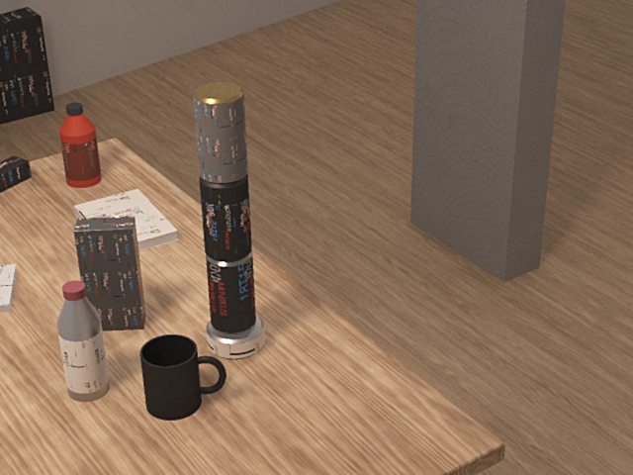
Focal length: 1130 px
Could you tell me how far apart the can at (226, 220) and the mug at (175, 382) really are? [meters] Reply in plain English.
Answer: Roughly 0.23 metres in a straight line.
How far does the camera sit from the can at (226, 220)? [meters] Reply in plain English.
Answer: Looks like 1.52 metres.
Is point (5, 21) more remote from the camera than point (206, 446)? True or false?
Answer: true
what is distance between the bottle at (79, 148) and point (5, 21)
[meters] Reply in plain English.
Answer: They're about 2.32 metres apart.
Is the camera more than 1.1 metres away from the mug at (175, 382)? True or false?
Answer: true
From this vantage point, how far off is the bottle at (79, 148)? [meters] Reply in plain English.
Answer: Depth: 2.06 metres.
